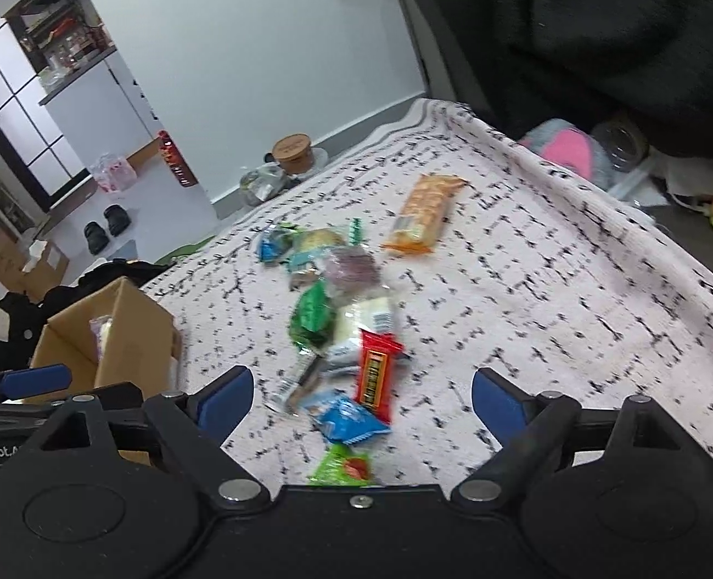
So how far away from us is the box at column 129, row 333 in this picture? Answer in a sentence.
The estimated depth of the box at column 129, row 333 from the camera is 33.2cm.
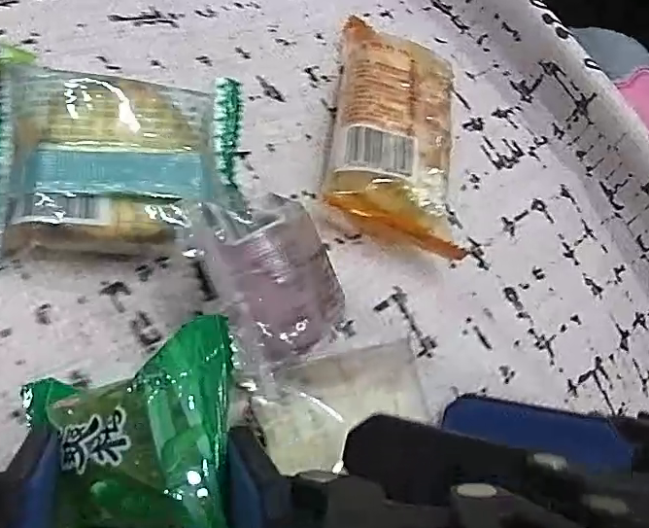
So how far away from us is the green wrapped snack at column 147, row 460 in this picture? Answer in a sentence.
The estimated depth of the green wrapped snack at column 147, row 460 from the camera is 12.7cm.
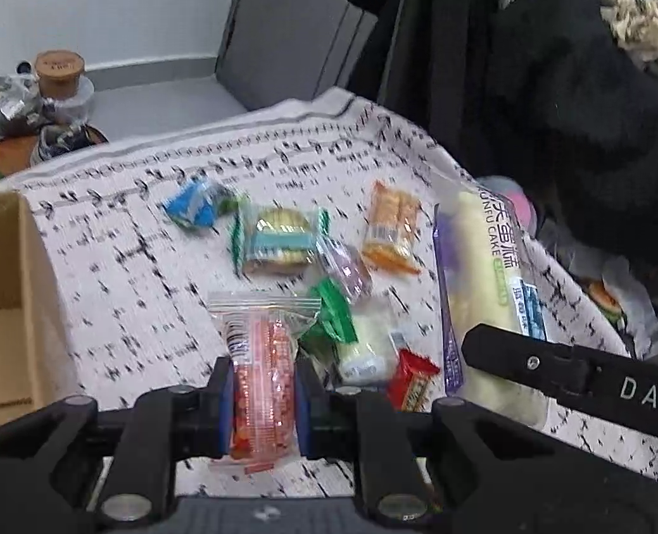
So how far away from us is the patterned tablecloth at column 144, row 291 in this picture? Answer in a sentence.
The estimated depth of the patterned tablecloth at column 144, row 291 from the camera is 30.7cm.
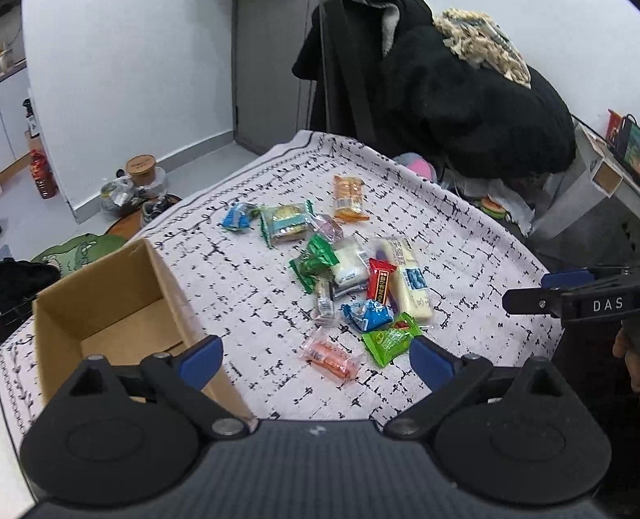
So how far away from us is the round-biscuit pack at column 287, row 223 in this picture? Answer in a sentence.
The estimated depth of the round-biscuit pack at column 287, row 223 from the camera is 39.8cm.
